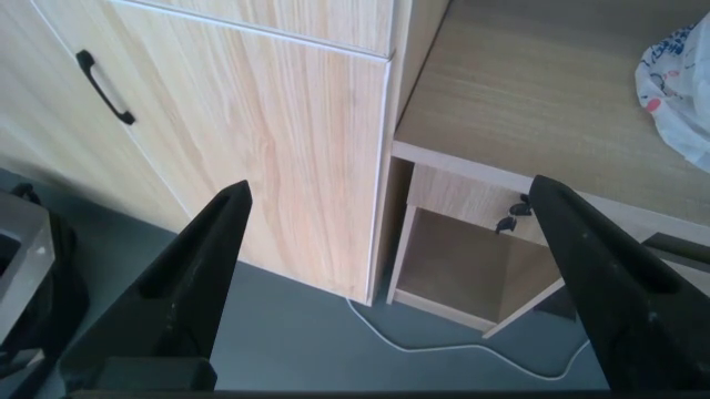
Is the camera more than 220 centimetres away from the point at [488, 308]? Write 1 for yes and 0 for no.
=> 0
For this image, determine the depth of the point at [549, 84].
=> 46.4 centimetres
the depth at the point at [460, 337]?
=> 97.3 centimetres
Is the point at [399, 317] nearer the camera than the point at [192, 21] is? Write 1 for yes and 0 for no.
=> 0
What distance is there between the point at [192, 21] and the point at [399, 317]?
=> 85.0 centimetres
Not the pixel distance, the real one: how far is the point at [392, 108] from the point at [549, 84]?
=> 23.2 centimetres
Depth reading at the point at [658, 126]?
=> 41.9 centimetres
